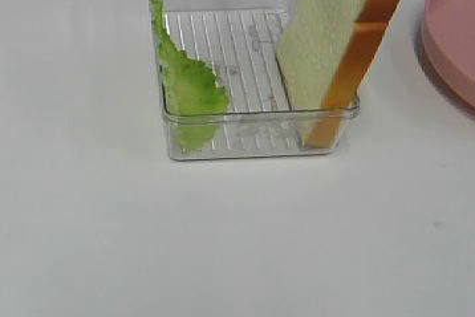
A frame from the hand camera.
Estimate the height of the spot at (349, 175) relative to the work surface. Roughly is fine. It's 0 in up.
